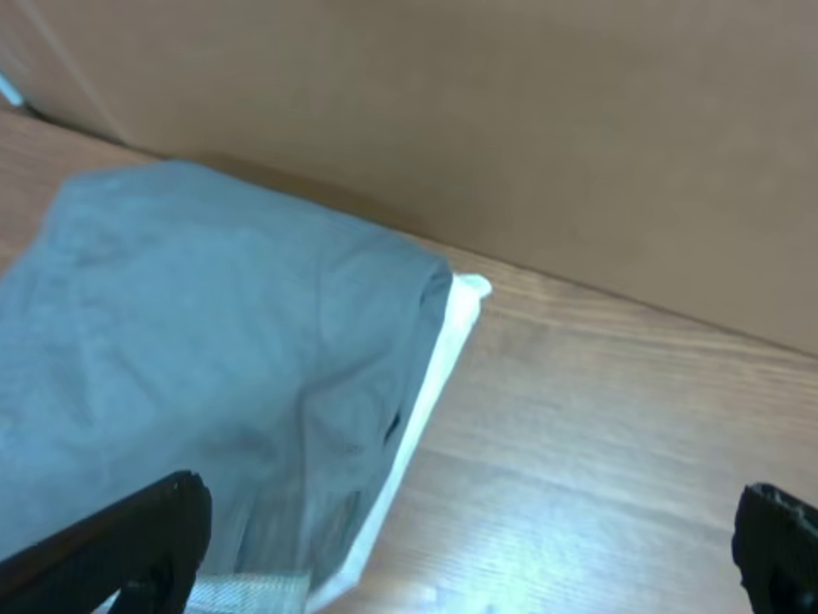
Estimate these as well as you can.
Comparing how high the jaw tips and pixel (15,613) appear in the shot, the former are higher.
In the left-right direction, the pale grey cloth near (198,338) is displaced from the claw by 6.3 inches left.
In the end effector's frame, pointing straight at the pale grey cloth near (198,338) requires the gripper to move down.
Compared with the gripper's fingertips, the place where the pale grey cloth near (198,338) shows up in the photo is higher.
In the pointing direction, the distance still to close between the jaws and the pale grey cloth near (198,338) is 8.1 inches.
